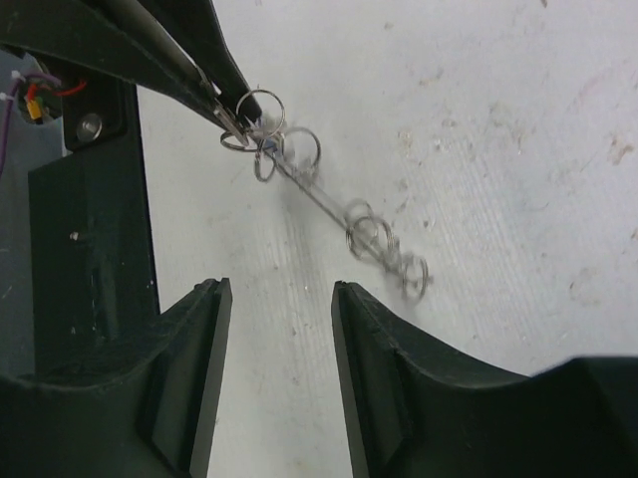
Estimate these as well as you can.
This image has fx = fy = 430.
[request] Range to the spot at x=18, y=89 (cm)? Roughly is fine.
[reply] 45 centimetres, roughly.
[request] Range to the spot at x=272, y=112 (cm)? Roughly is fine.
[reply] 36 centimetres, roughly.
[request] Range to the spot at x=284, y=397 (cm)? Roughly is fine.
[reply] 31 centimetres, roughly.
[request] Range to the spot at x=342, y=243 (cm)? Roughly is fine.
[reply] 32 centimetres, roughly.
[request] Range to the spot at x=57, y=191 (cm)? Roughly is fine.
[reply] 41 centimetres, roughly.
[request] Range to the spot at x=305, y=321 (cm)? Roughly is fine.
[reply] 32 centimetres, roughly.
